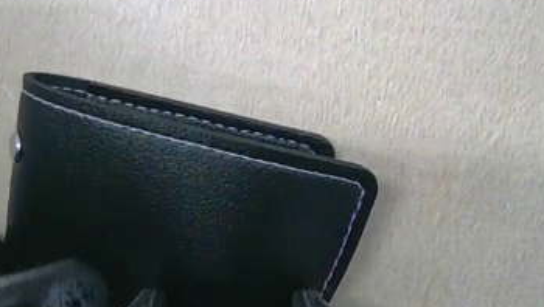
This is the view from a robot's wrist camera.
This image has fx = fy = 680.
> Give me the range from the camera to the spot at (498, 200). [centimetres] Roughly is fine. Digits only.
15
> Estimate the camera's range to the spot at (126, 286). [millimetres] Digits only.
145
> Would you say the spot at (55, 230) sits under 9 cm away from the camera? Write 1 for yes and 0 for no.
0
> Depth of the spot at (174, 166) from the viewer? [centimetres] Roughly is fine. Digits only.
14
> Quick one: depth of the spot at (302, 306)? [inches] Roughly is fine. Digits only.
5
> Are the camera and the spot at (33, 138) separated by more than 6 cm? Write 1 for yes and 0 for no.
1
